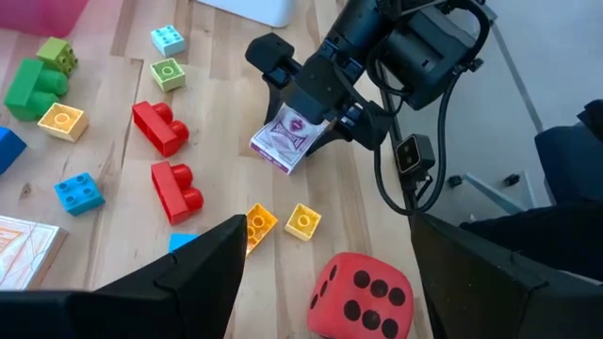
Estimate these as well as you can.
(1) The yellow block at [63, 121] doesn't move. Which way, right or left, does the red block at [181, 197] need to travel in the image to reach it?
Solution: left
(2) Which way, left or right, should the red block at [181, 197] be dragged across the image to reach the blue block at [80, 197]?
Solution: left
(3) To be placed on the yellow block at [63, 121], does the red block at [181, 197] have to go down or up in the frame?
Solution: up
